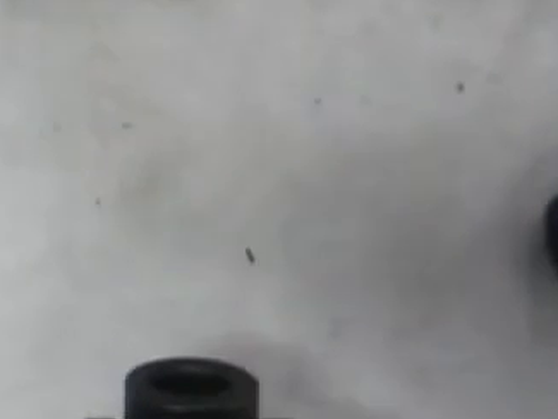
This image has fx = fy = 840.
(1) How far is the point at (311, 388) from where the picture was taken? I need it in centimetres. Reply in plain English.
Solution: Looks like 13.9 centimetres.
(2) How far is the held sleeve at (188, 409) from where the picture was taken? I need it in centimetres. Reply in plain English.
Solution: Looks like 9.9 centimetres.
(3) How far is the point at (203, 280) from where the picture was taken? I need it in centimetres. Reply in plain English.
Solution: Looks like 13.6 centimetres.
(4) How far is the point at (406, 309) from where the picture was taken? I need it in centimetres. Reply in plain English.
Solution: Looks like 14.0 centimetres.
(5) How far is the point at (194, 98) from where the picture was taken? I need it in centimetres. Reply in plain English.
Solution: Looks like 13.4 centimetres.
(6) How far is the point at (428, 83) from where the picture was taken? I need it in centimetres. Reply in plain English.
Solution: Looks like 13.7 centimetres.
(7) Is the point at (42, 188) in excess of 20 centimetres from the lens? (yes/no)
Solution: no
